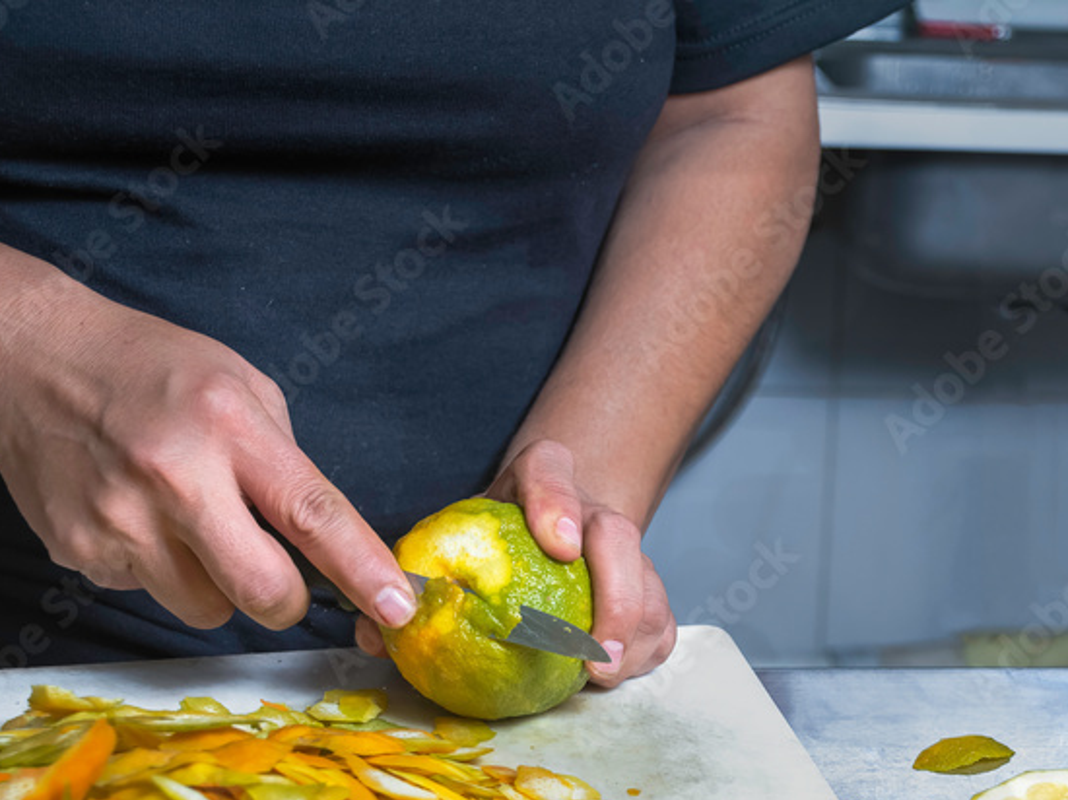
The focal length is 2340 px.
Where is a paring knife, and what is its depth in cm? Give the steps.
Position in the image: (536, 628)
Edge pixels: (406, 575), (612, 659)
Size in pixels = √((612 − 406)² + (659 − 575)²) = 222 px
Real size ≈ 8.1 cm
Depth = focal length × real size ÷ size in pixels = 2340 × 8.1 ÷ 222 = 85.4 cm
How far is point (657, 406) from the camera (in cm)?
105.0
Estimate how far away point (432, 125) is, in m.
0.978
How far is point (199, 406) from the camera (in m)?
0.812
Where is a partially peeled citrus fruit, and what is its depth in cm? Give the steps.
Position in the image: (486, 612)
Edge pixels: (463, 500), (507, 717)
Size in pixels = √((507 − 463)² + (717 − 500)²) = 221 px
Real size ≈ 8.1 cm
Depth = focal length × real size ÷ size in pixels = 2340 × 8.1 ÷ 221 = 85.8 cm
